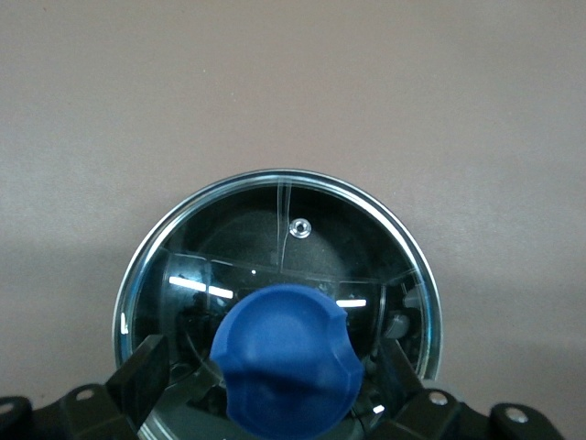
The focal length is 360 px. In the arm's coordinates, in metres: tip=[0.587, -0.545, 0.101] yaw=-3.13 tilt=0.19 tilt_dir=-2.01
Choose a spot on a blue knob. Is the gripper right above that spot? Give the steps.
Blue knob: pixel (286, 353)
Going straight down, the gripper lands at: (273, 358)
Gap right in the image ≈ 0.004 m
Gap up in the image ≈ 0.011 m
Image right, in the arm's axes = (cos(yaw), sin(yaw)) = (cos(-3.13), sin(-3.13)) = (-1.000, -0.012)
Image up, in the arm's axes = (-sin(yaw), cos(yaw)) = (0.012, -1.000)
Move = gap right * image right + gap up * image up = 0.004 * (-1.000, -0.012) + 0.011 * (0.012, -1.000) = (-0.004, -0.011) m
Target = tip + move = (0.587, -0.545) + (-0.004, -0.011) = (0.583, -0.556) m
Distance to move = sqrt((-0.004)^2 + (-0.011)^2) = 0.012 m
Lined up (within 0.02 m)? 0.012 < 0.02, so yes
